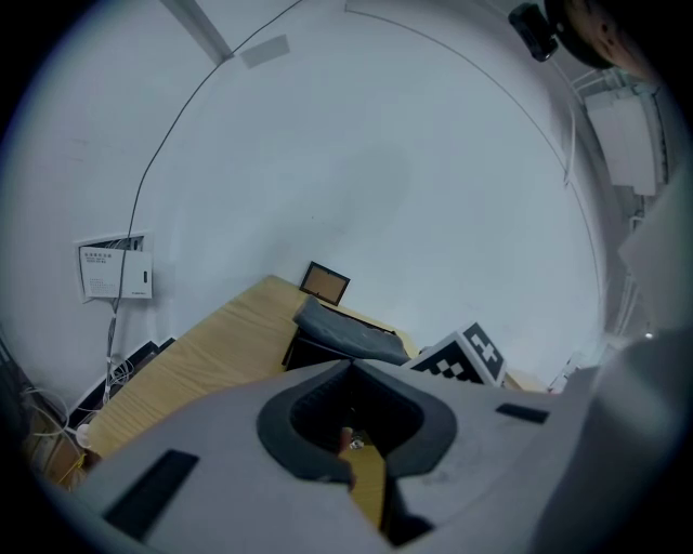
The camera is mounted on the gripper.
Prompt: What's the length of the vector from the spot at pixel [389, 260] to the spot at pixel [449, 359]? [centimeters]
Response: That's roughly 47.3 centimetres.

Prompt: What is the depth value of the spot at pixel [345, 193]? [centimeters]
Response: 49.7 centimetres.

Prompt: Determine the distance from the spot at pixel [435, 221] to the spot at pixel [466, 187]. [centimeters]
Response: I'd say 19.6 centimetres.

